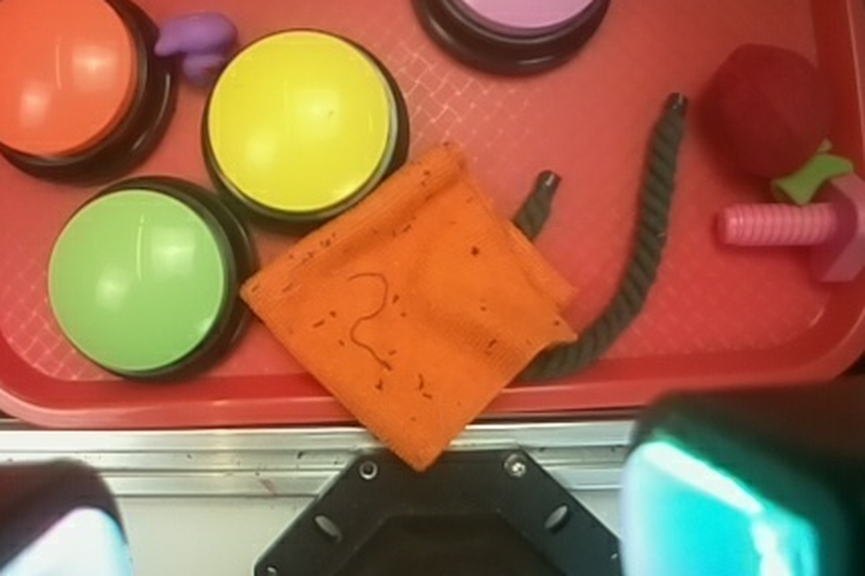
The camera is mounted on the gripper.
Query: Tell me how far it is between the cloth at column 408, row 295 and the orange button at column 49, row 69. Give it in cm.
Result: 16.5
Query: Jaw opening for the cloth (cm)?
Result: 10.2
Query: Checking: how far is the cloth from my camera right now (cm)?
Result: 26.9
